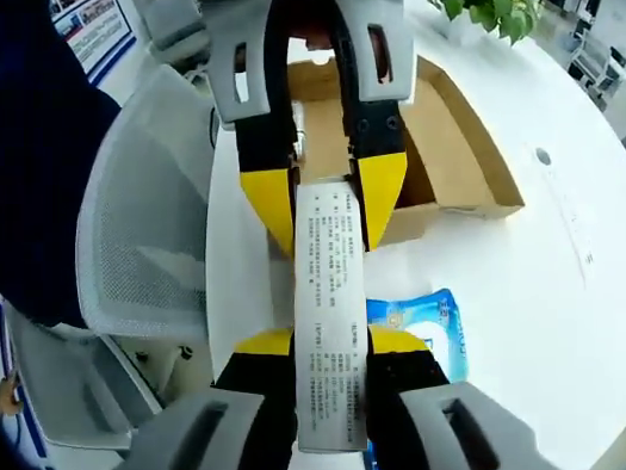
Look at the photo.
**Question:** the open brown shoe box near (466, 164) further from lens than the blue soft packet near (423, 323)
Yes or no?
**Answer:** yes

**Question:** For this image, is the spot at pixel (359, 419) less than 1 inch away from the camera? Yes or no?
**Answer:** no

**Question:** Next: the spot at pixel (332, 291) or the spot at pixel (482, 161), which is closer to the camera? Answer in a sentence.
**Answer:** The spot at pixel (332, 291) is closer to the camera.

**Question:** Report the depth value at the spot at pixel (268, 91). A rough figure will do. Tell me briefly.
**Answer:** Approximately 3 inches.

**Question:** Along the viewing direction, how far away is the spot at pixel (485, 359)? A rough figure will do. Tell me briefly.
**Answer:** 9 inches.

